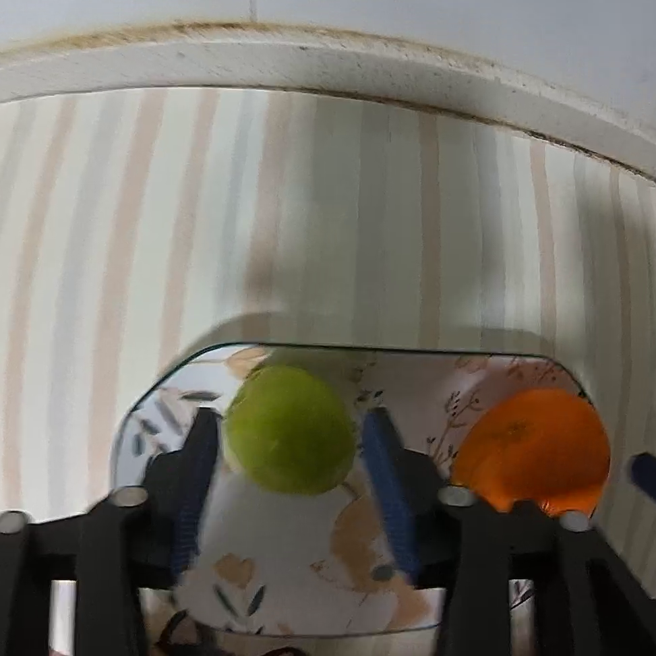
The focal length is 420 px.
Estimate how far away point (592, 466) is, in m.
0.137
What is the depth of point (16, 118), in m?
0.225
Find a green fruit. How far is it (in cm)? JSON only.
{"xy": [290, 429], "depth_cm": 15.4}
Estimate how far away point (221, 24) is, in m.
0.190
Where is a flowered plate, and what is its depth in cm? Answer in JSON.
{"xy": [286, 607], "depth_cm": 18.0}
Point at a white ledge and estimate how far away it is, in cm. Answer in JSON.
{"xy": [253, 61], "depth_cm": 20.9}
